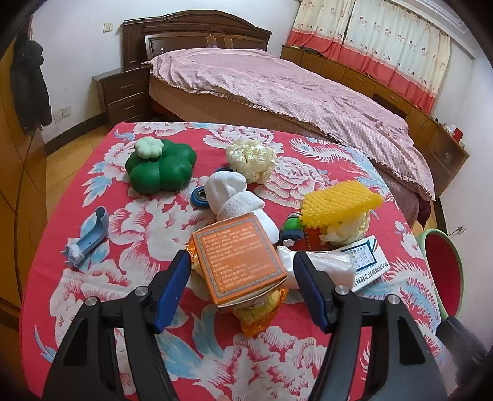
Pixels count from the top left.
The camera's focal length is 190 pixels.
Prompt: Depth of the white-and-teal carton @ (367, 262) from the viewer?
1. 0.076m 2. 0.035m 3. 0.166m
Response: 3. 0.166m

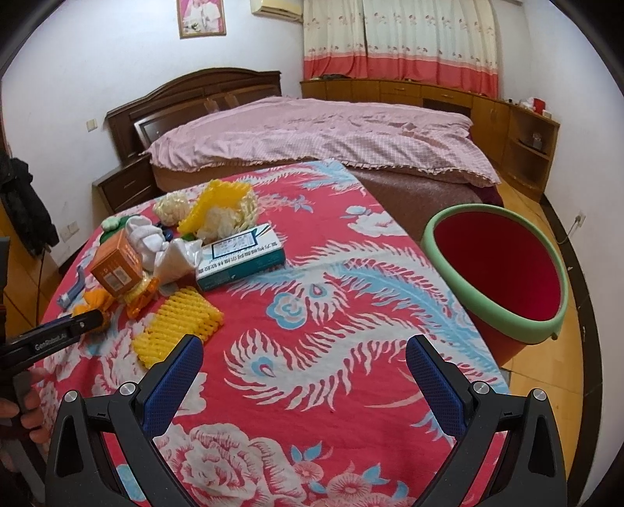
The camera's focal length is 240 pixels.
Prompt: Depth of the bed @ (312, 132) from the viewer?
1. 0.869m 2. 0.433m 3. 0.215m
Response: 1. 0.869m

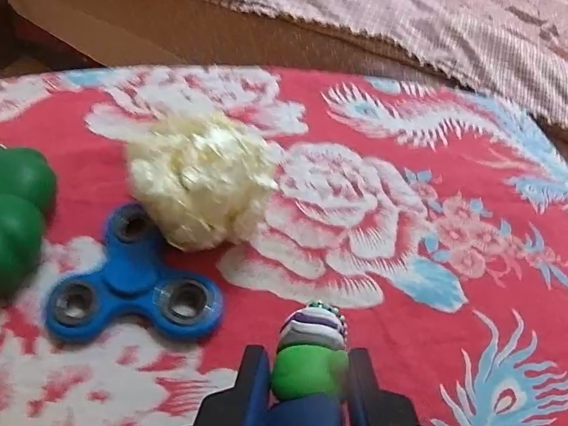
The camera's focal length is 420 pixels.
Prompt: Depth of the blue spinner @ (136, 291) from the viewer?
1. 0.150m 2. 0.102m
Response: 1. 0.150m

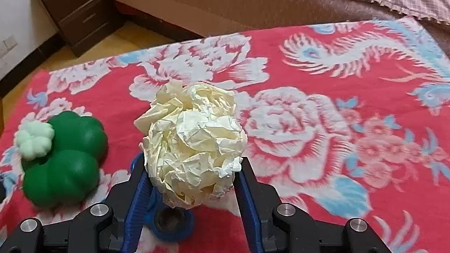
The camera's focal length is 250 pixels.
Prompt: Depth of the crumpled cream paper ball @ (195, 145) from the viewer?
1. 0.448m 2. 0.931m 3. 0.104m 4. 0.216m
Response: 3. 0.104m

